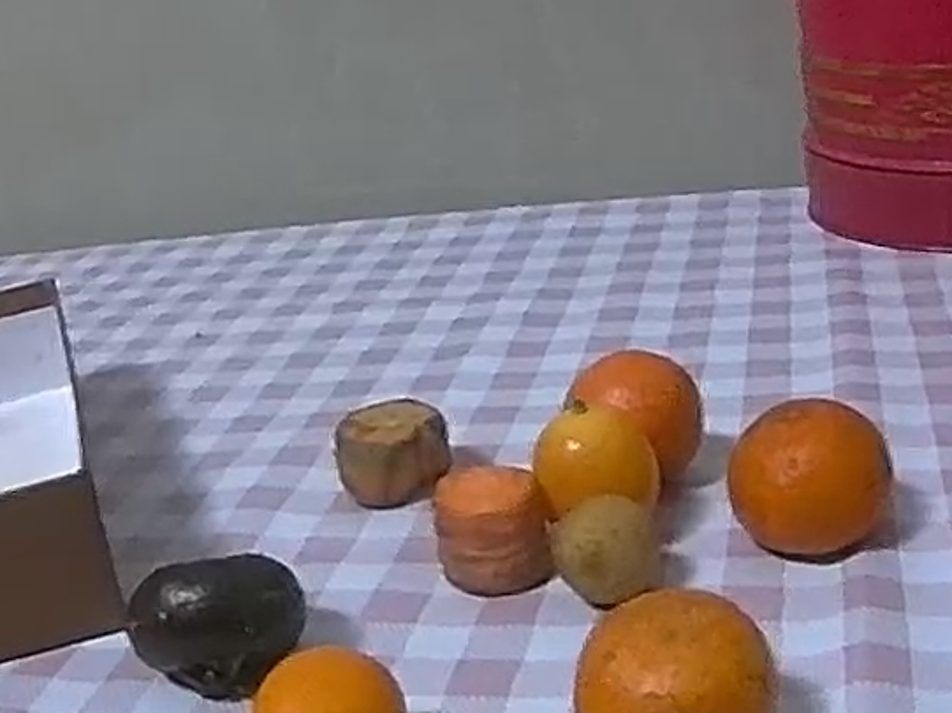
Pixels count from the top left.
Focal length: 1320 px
1. To reach the dark fruit at pixel column 219, row 620, does the small yellowish fruit at pixel column 609, row 553 need to go left or right, judging by the image?
left
2. Is the dark fruit at pixel column 219, row 620 narrow enough to fit between gripper fingers that open to 3 cm?
no
